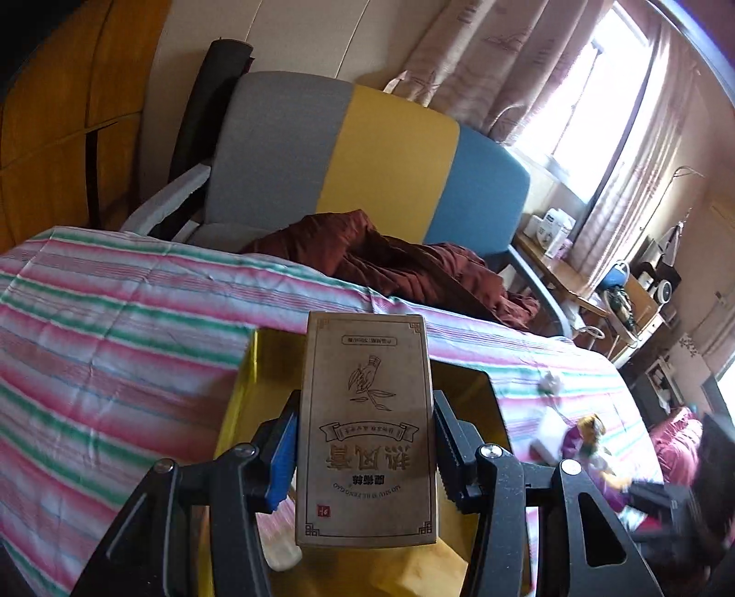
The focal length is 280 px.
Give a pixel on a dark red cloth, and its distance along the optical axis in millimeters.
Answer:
(399,271), 546 millimeters

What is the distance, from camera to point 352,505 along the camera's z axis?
83 millimetres

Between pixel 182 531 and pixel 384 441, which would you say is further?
pixel 384 441

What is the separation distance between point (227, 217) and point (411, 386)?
3.026 ft

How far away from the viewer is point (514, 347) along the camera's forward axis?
0.501m

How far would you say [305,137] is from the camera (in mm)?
710

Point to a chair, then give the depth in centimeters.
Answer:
(381, 152), 76.6 centimeters

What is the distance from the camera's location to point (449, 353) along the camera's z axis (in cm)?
41.6

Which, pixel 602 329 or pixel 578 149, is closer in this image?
pixel 578 149

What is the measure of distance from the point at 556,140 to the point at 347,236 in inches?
54.75

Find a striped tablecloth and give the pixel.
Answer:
(115, 331)

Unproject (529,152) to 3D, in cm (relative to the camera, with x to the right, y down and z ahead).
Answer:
(81.3, -83.9, 104.0)

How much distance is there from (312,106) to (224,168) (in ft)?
1.098

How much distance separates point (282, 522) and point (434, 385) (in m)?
0.235

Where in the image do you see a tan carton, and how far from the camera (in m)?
(366, 429), 0.098 m

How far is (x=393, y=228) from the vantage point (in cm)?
90.8

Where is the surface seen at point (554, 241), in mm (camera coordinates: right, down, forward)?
(916, -386, 1109)

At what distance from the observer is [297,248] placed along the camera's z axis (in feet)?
1.655

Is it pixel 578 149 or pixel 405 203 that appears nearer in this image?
pixel 405 203

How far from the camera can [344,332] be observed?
119mm

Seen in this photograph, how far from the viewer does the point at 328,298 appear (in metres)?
0.413
